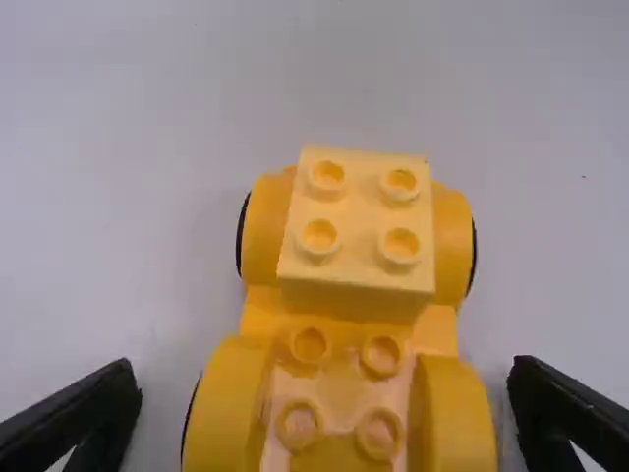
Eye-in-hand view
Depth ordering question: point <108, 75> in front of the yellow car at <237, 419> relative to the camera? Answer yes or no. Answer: no
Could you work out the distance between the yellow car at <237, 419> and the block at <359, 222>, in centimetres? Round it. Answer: approximately 4 cm
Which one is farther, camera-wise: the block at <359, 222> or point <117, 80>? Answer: point <117, 80>
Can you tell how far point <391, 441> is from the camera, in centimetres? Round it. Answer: approximately 7 cm
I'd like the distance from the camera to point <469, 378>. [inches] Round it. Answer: approximately 3 in
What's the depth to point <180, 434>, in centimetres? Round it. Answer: approximately 10 cm
